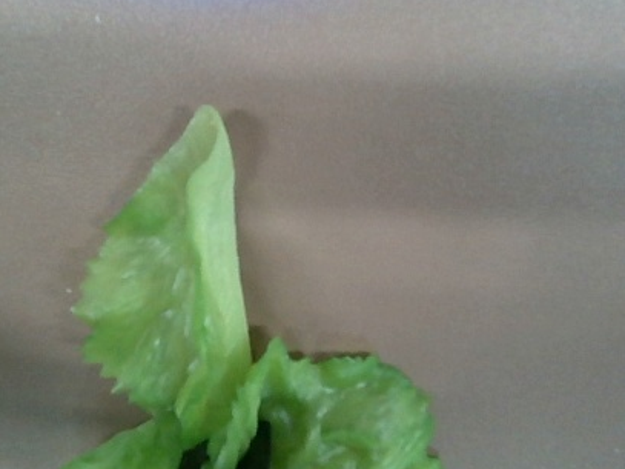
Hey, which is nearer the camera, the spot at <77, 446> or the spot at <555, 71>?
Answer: The spot at <555, 71>
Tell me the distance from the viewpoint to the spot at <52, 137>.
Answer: 13.4 centimeters
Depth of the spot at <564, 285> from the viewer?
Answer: 14.9 centimeters
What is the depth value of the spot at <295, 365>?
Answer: 15.2 centimeters
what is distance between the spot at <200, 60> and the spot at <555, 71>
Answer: 7.6 centimeters
